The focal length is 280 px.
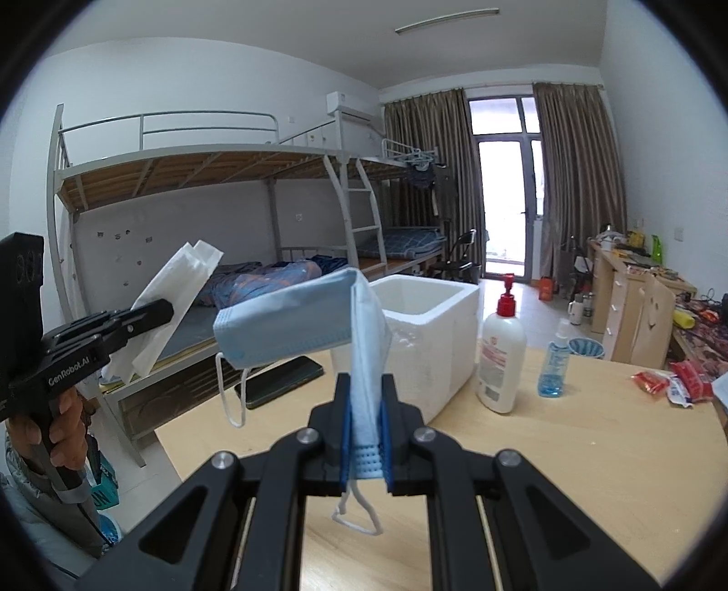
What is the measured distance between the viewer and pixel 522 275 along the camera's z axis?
3.35 meters

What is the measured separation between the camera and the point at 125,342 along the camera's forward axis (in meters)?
0.15

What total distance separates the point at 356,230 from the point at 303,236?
1.23m

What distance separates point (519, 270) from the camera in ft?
11.07

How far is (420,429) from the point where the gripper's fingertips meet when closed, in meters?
0.05

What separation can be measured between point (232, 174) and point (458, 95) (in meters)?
3.12

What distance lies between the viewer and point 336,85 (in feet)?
9.21

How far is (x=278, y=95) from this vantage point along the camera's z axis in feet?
7.41

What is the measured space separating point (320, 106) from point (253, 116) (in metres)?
0.99

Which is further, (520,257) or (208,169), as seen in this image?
(520,257)

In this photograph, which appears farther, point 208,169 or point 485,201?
point 485,201

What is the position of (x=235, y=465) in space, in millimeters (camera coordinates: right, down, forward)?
(-35, 42, 61)

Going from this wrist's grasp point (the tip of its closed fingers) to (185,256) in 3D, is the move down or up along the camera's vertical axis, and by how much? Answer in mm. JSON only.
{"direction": "up", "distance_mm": 76}

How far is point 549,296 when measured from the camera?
8.695 feet

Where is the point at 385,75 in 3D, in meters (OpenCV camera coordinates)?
(0.297, -3.374, 2.959)

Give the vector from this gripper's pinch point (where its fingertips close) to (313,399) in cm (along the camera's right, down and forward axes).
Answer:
(-8.3, 11.0, 30.2)

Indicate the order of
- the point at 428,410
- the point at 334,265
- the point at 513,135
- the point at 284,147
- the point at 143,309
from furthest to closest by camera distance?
the point at 513,135 → the point at 334,265 → the point at 284,147 → the point at 428,410 → the point at 143,309

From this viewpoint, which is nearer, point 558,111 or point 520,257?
point 558,111

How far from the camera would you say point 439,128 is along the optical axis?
3138 mm

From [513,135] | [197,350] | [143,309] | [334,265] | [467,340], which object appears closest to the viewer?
[143,309]

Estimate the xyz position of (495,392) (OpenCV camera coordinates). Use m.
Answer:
(0.179, 0.113, 0.339)

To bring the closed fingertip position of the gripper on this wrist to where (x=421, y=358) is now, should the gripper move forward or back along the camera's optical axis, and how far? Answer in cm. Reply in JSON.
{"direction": "forward", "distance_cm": 17.3}

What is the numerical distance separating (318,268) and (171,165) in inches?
46.49

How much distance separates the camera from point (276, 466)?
6.2 centimetres

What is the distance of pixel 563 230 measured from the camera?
261.1cm

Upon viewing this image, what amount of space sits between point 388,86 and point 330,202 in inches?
91.99

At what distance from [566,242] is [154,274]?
13.774 feet
